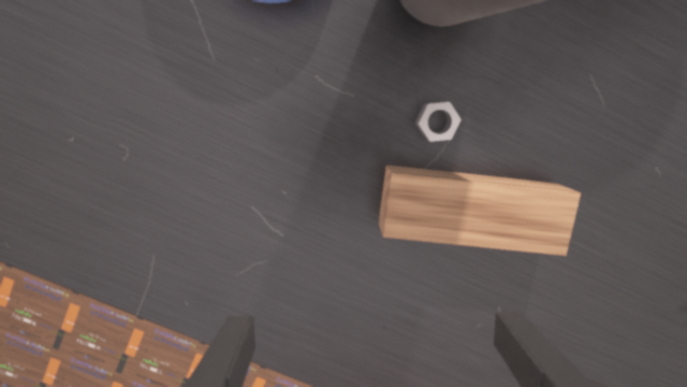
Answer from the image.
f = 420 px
which one is more distant pixel (87, 34) or pixel (247, 382)
Answer in JSON. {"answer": "pixel (247, 382)"}
Distance, the block at pixel (477, 211) to the nut at pixel (450, 122)? I need it in cm. Answer in JSON. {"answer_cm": 4.9}
Looking at this photo, what's the depth of the nut at pixel (450, 122)? I need it in cm. Answer in JSON. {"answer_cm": 22.0}
how far is it pixel (87, 34) to pixel (629, 63)
I need it in cm. Answer in JSON. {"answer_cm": 28.4}
